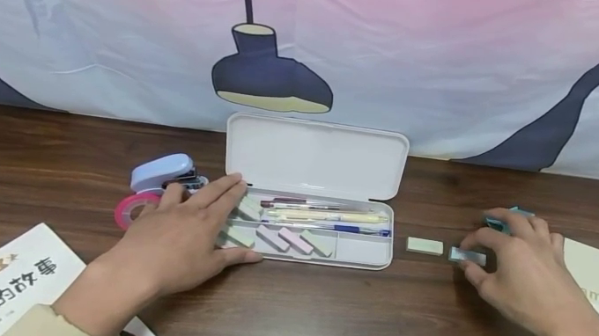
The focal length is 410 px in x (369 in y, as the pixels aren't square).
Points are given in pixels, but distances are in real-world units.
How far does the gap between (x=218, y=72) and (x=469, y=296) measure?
0.368 metres

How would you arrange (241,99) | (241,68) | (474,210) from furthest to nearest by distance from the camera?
(474,210), (241,99), (241,68)

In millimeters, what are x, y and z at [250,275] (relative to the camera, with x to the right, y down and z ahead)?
(-54, 131, 448)

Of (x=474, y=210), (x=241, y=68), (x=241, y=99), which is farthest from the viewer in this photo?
(x=474, y=210)

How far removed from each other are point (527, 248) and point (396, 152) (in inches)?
7.12

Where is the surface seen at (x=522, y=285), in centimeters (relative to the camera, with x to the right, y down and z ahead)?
(20.0, 11.6, 34.4)

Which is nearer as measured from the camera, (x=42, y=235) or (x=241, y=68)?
(x=241, y=68)

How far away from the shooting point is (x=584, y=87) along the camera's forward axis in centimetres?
37.5

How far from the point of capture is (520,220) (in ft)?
1.319

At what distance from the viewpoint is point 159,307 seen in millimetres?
421

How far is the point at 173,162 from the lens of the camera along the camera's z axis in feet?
1.528

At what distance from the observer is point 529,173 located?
55.2 cm

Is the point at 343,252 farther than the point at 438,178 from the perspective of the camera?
No

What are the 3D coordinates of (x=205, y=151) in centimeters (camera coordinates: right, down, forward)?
(-11.8, -2.2, 54.7)

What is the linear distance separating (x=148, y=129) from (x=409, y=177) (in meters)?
0.342

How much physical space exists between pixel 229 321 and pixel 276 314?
4.8 cm

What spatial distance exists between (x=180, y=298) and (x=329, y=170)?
0.735ft

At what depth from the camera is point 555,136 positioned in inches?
17.09

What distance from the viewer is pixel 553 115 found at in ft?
1.344

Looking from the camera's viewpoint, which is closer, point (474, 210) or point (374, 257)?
point (374, 257)

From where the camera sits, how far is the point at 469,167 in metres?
0.550

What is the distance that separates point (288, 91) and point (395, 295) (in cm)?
26.5

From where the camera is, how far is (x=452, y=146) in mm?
483
